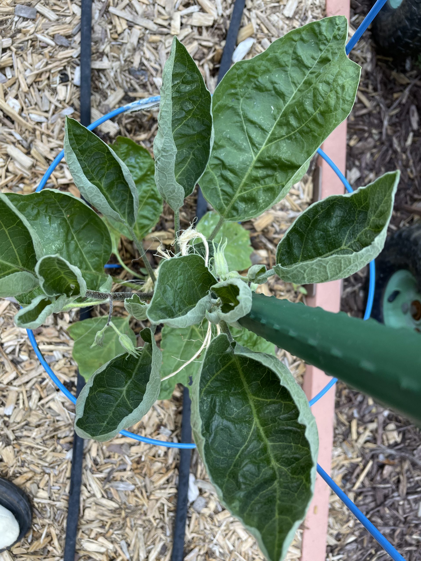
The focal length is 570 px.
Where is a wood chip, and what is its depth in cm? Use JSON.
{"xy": [133, 18], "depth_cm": 68.7}
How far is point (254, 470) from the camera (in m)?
0.411
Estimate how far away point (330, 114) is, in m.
0.469
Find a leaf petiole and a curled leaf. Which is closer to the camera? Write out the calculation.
Leaf petiole: pixel (177, 230), depth ≈ 53.5 cm
Curled leaf: pixel (119, 393), depth ≈ 46.9 cm
Comparison: 46.9 < 53.5
Closer to the camera: curled leaf
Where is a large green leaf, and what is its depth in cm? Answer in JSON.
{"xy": [277, 116], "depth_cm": 49.0}
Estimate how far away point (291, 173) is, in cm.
49.4
